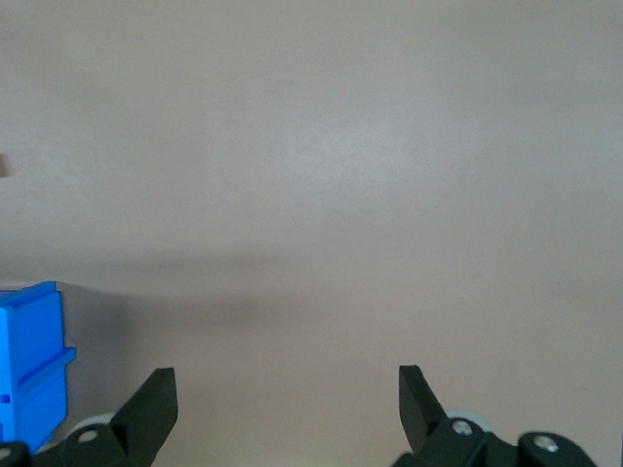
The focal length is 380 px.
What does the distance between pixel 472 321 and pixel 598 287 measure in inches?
9.46

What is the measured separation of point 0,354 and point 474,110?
0.791 metres

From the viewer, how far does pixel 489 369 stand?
688mm

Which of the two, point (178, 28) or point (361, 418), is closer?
point (178, 28)

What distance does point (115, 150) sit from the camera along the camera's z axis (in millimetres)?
621

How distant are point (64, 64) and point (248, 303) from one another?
1.606ft

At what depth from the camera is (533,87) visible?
64.0 centimetres

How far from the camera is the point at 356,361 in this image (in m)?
0.676

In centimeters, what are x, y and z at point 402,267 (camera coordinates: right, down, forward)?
(15.9, 5.9, 66.2)

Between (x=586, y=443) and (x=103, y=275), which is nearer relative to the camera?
(x=103, y=275)

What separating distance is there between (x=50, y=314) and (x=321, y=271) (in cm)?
44.7

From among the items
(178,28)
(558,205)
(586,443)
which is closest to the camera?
(178,28)

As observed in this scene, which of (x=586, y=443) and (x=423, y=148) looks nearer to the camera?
(x=423, y=148)

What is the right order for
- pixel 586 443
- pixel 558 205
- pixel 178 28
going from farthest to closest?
pixel 586 443, pixel 558 205, pixel 178 28

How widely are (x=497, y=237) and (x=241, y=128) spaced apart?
482 millimetres

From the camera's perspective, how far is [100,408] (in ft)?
2.176

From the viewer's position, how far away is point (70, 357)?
2.098 feet

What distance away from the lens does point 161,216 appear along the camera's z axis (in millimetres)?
635

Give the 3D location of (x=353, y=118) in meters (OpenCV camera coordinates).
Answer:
(0.070, -0.192, 0.632)

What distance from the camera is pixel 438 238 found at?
2.164 ft

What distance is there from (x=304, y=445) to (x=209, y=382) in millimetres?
209

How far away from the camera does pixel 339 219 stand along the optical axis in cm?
64.9

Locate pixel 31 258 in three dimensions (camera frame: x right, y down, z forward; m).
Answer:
(-0.470, 0.042, 0.632)
